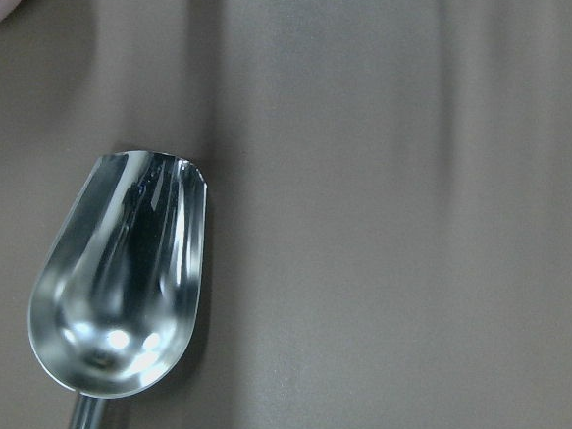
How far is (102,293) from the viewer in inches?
10.21

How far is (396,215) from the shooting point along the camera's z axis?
0.970ft

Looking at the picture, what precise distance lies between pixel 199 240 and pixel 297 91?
11.4cm

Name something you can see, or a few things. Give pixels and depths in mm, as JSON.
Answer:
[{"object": "metal scoop", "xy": [118, 283], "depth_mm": 261}]

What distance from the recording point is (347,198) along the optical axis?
0.30 m

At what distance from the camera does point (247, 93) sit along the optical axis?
29.4cm

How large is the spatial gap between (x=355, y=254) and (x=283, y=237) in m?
0.05

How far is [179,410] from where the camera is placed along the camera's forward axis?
30.4 cm

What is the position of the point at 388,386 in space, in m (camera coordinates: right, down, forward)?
(0.067, 0.113, 0.301)

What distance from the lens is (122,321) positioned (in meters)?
0.26

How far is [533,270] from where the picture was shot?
11.63 inches

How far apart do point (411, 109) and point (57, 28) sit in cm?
23.8

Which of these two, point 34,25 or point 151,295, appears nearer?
point 151,295

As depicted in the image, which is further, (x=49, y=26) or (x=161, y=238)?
(x=49, y=26)

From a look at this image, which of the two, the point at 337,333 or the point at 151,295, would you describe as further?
the point at 337,333

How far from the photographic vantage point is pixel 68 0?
295mm

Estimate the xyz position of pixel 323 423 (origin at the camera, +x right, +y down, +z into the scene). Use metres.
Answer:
(0.025, 0.139, 0.302)

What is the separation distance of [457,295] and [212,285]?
16.1 centimetres
